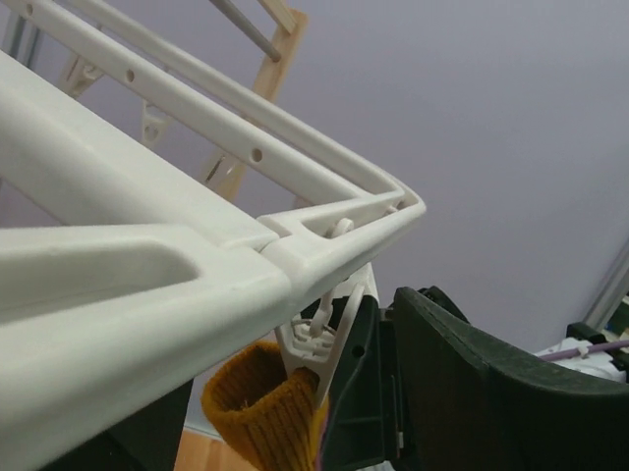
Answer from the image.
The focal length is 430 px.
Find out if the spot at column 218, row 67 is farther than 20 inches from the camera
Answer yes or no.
Yes
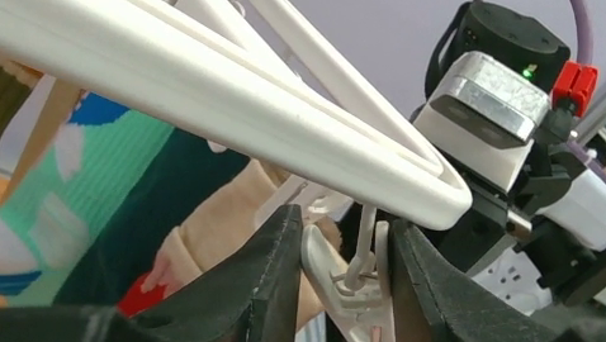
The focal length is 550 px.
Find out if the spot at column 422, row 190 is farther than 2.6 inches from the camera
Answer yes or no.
Yes
